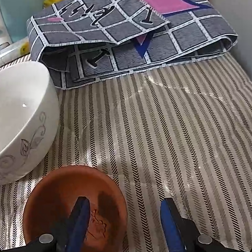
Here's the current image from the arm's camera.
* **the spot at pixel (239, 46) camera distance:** 13.7 in
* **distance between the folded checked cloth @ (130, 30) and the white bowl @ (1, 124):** 7.2 in
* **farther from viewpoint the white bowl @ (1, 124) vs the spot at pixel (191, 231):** The white bowl @ (1, 124)
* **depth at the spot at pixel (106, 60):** 8.6 in
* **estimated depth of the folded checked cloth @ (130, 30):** 8.5 in
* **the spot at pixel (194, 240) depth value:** 2.6 in
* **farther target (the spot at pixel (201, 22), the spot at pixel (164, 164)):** The spot at pixel (201, 22)
